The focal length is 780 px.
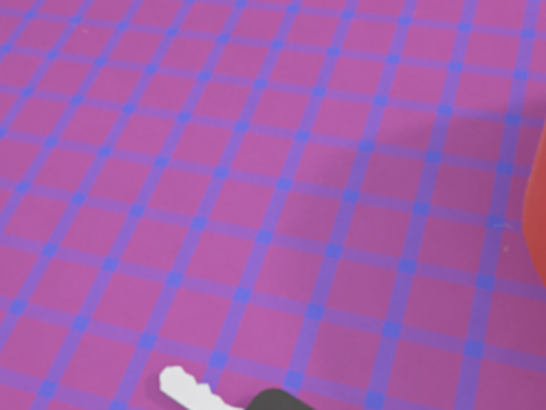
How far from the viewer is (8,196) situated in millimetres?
256

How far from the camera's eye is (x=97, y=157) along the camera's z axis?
10.38 inches

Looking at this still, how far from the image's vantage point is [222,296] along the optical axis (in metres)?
0.226

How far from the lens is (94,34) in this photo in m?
0.306

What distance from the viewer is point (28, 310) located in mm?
227

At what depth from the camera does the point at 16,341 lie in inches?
8.69
